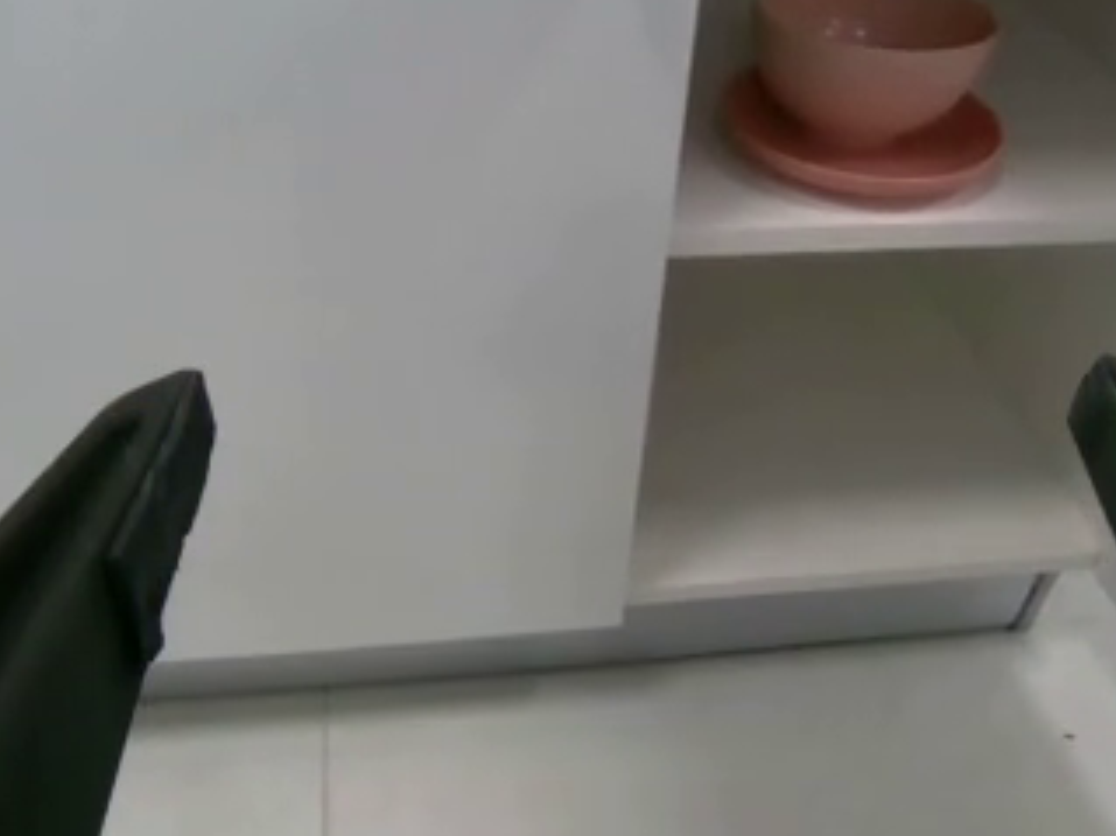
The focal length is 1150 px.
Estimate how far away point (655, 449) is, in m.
0.890
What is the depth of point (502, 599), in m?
0.743
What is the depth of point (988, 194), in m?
0.665
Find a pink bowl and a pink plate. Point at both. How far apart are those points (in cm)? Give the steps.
Pink bowl: at (858, 54), depth ≈ 62.0 cm
Pink plate: at (935, 162), depth ≈ 65.8 cm
Difference in the image plane ≈ 7.2 cm
Depth difference = 65.8 - 62.0 = 3.8 cm
Straight-line distance = sqrt(difference in the image plane^2 + depth difference^2) = sqrt(7.2^2 + 3.8^2) = 8.1 cm
